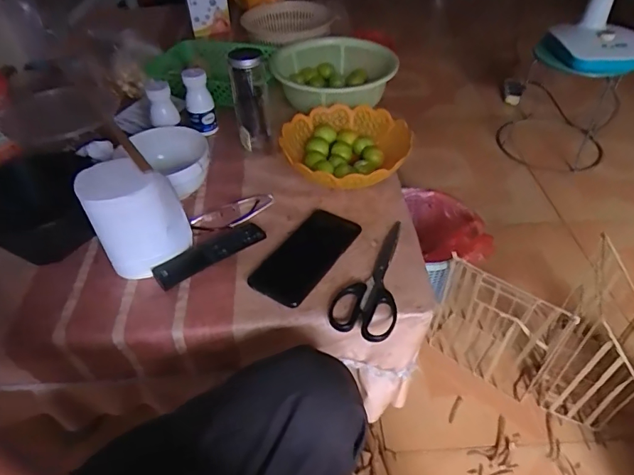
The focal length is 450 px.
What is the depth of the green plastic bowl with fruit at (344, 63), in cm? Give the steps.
Opposite edges: (271, 72), (399, 61)
Real span across the view ≈ 25.0 cm
Apparent span = √((399 - 271)² + (72 - 61)²) = 128 px
Depth = focal length · real span / apparent span = 450 · 25.0 / 128 = 87.9 cm
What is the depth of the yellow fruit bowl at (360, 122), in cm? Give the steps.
Opposite edges: (278, 140), (411, 149)
Real span across the view ≈ 21.1 cm
Apparent span = √((411 - 278)² + (149 - 140)²) = 133 px
Depth = focal length · real span / apparent span = 450 · 21.1 / 133 = 71.4 cm
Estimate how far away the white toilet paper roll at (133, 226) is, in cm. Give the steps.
Opposite edges: (94, 164), (150, 277)
Real span across the view ≈ 15.3 cm
Apparent span = √((150 - 94)² + (277 - 164)²) = 126 px
Depth = focal length · real span / apparent span = 450 · 15.3 / 126 = 54.6 cm
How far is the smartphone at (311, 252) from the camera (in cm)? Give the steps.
Opposite edges: (338, 215), (269, 297)
Real span across the view ≈ 13.9 cm
Apparent span = √((338 - 269)² + (297 - 215)²) = 107 px
Depth = focal length · real span / apparent span = 450 · 13.9 / 107 = 58.5 cm
